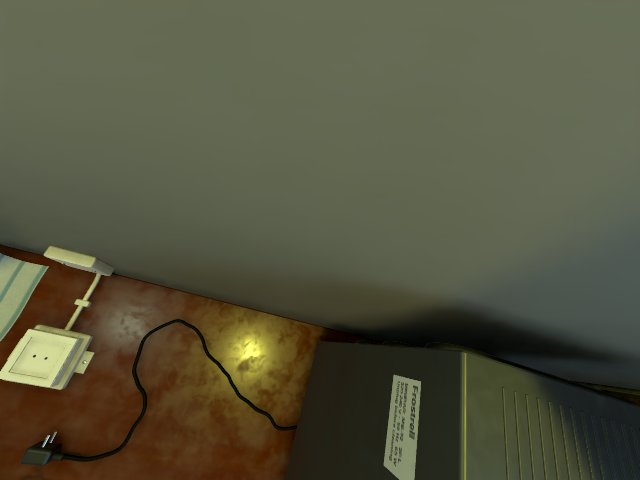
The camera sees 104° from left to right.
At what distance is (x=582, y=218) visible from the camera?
10.9 cm

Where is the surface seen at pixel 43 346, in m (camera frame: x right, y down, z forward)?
(-0.526, 0.202, 0.472)

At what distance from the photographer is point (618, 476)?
214 millimetres

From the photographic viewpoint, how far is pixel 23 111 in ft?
0.404

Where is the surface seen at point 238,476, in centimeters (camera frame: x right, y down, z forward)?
(-16.9, 48.9, 51.4)

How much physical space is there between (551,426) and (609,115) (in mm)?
267

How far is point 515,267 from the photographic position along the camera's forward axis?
0.162 m

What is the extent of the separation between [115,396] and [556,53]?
74.1cm

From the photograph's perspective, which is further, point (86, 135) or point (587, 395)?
point (587, 395)

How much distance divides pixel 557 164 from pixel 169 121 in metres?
0.152

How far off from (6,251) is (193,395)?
0.508 m

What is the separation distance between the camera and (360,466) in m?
0.292

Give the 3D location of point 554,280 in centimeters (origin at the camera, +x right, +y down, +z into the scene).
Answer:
(15.7, 2.7, 16.6)

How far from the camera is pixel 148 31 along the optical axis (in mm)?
76

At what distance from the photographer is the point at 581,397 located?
0.232 meters

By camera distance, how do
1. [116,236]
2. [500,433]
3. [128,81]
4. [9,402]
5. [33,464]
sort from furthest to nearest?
[9,402], [33,464], [116,236], [500,433], [128,81]

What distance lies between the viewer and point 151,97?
0.098 meters

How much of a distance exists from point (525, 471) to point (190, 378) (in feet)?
1.914

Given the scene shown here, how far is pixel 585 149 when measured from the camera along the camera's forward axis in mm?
80

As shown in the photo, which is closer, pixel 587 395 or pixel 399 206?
pixel 399 206

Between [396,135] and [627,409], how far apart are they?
37.2cm

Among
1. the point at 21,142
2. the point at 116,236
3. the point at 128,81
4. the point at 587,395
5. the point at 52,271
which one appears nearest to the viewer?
the point at 128,81

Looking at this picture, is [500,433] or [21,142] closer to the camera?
[21,142]
